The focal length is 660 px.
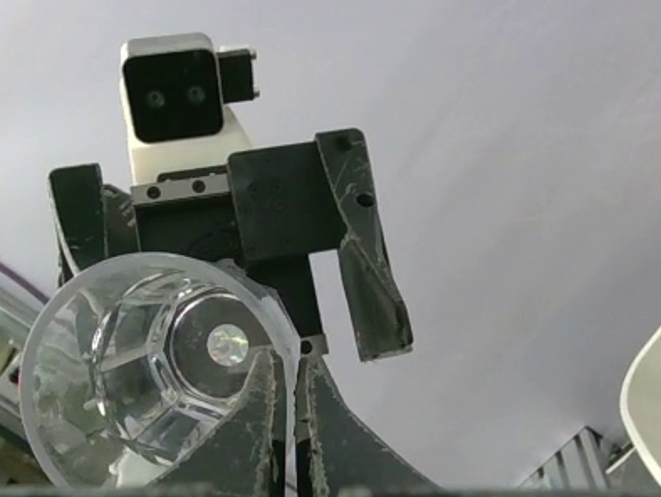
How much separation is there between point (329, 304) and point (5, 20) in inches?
17.59

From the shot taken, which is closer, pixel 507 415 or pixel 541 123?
pixel 541 123

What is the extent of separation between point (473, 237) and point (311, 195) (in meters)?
0.426

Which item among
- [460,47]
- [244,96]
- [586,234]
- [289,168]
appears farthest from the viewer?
[586,234]

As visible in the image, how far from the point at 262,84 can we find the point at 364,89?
101 mm

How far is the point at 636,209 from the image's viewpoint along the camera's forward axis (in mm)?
647

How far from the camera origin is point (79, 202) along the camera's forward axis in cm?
25.9

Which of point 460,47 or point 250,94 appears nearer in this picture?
point 250,94

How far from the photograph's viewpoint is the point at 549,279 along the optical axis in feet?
2.240

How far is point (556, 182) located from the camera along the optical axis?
0.649 meters

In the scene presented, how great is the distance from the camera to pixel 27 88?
689 mm

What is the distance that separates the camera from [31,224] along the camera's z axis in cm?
74.6

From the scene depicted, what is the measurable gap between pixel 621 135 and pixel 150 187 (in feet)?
1.625

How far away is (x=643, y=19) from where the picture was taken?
0.591 metres

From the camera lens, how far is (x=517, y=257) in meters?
0.680

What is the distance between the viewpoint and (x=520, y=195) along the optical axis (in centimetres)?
65.8

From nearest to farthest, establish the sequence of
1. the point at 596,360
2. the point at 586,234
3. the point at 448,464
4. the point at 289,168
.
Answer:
1. the point at 289,168
2. the point at 586,234
3. the point at 596,360
4. the point at 448,464

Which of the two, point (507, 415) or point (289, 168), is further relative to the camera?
point (507, 415)

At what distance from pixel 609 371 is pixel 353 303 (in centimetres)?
54.6

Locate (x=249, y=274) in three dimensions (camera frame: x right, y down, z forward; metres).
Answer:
(-0.035, 0.011, 0.280)

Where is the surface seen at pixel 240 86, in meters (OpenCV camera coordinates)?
(-0.042, -0.074, 0.306)

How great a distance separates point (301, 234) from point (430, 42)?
1.321ft

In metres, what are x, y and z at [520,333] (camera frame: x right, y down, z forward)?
(0.203, 0.091, 0.707)
